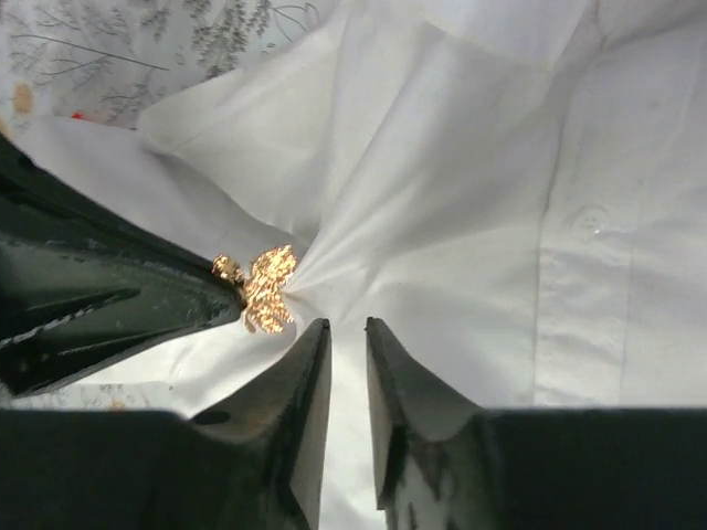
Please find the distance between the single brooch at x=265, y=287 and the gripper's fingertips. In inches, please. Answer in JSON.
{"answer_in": 1.6}
